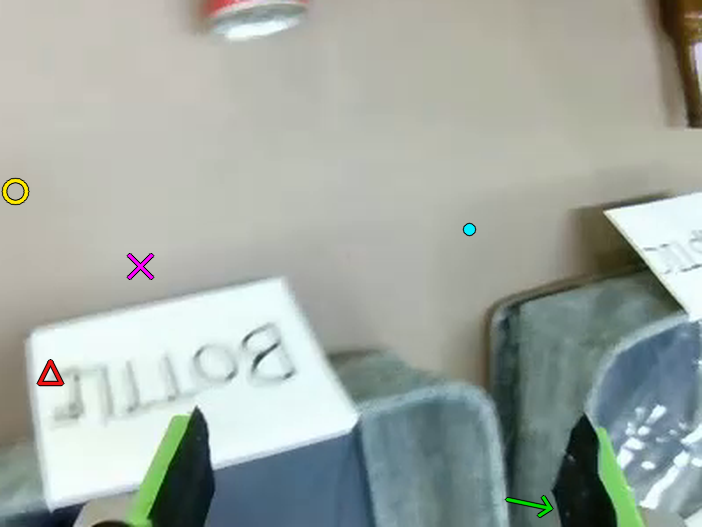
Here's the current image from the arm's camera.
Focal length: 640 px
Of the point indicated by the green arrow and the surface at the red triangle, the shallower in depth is the surface at the red triangle.
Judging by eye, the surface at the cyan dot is 39.9 cm from the camera.
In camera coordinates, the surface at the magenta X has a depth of 31.1 cm.
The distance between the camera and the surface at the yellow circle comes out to 28.0 cm.
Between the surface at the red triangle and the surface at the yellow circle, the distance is 8.9 cm.
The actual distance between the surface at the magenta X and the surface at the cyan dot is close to 20.2 cm.
